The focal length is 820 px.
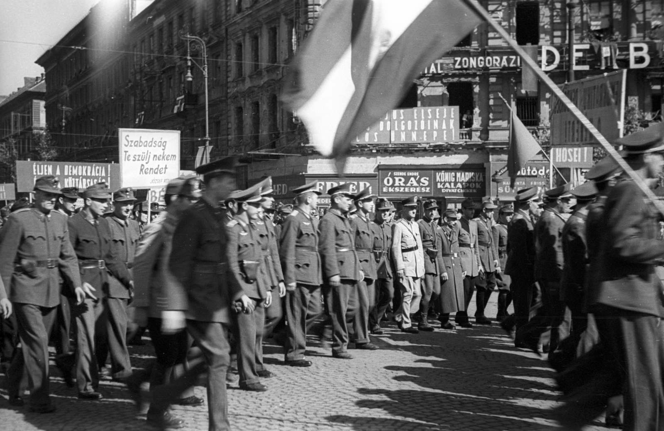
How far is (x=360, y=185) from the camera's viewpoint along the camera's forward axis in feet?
107

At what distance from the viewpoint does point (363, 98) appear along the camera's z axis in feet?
16.9

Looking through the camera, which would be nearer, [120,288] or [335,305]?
[120,288]

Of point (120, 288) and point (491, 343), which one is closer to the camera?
point (120, 288)

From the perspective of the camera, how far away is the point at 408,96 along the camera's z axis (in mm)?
34562

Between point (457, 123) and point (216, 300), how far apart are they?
27.7 m

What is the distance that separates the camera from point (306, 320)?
9805 millimetres

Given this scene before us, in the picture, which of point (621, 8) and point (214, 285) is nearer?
point (214, 285)

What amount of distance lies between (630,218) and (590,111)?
193 inches

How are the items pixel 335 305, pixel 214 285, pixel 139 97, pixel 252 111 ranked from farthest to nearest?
pixel 139 97, pixel 252 111, pixel 335 305, pixel 214 285

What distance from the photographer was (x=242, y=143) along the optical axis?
4144cm

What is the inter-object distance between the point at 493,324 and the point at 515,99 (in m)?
22.3

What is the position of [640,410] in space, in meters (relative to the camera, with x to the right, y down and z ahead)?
(1.78, 1.13, 4.70)

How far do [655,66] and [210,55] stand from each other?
68.5 ft

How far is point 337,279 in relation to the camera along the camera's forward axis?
9.76 metres

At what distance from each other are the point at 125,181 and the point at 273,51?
2601 cm

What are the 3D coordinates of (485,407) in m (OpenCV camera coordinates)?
(1.31, 1.64, 7.00)

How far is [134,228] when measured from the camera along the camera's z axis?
965 centimetres

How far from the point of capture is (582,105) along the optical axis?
9.47m

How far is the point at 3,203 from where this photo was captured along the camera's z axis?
115 ft

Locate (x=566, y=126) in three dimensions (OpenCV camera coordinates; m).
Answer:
(3.15, -1.20, 10.98)

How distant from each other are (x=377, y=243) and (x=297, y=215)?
3.20m

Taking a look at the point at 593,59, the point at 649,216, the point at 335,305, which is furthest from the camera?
the point at 593,59
